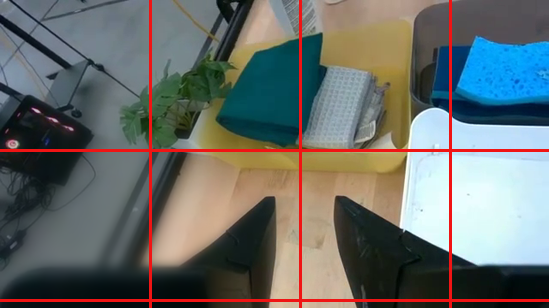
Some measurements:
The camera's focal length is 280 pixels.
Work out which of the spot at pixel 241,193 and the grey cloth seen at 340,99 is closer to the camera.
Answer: The grey cloth seen at 340,99.
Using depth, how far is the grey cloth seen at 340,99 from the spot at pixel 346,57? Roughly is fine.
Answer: 92 mm.
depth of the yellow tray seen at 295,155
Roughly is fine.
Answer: 322 mm.
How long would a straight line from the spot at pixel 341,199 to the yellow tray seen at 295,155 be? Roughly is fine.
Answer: 221 mm.
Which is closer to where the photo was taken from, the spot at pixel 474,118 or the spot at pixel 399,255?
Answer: The spot at pixel 399,255.
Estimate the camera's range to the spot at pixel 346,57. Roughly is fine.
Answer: 384 mm.
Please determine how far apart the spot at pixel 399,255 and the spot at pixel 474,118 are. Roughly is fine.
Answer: 264 mm.
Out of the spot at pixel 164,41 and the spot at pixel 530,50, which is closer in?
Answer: The spot at pixel 530,50.
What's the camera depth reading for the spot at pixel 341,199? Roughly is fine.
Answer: 101 mm.
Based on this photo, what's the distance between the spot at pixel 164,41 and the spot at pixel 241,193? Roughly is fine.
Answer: 2451 mm.
